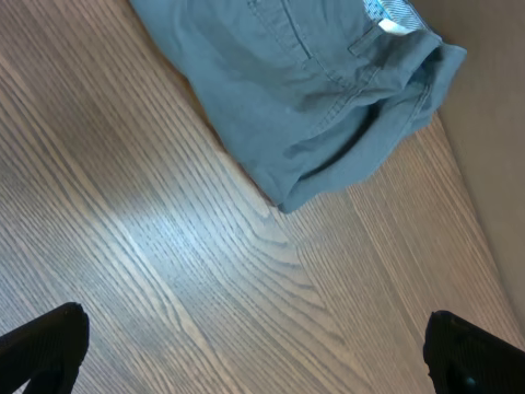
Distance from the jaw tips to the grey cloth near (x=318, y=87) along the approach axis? 26.2 centimetres
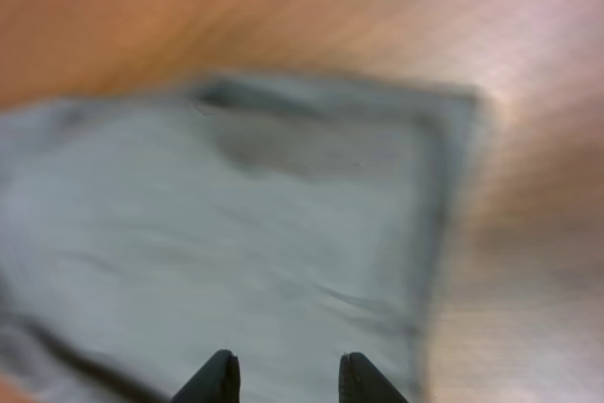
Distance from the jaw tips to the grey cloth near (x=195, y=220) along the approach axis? 18.6 centimetres
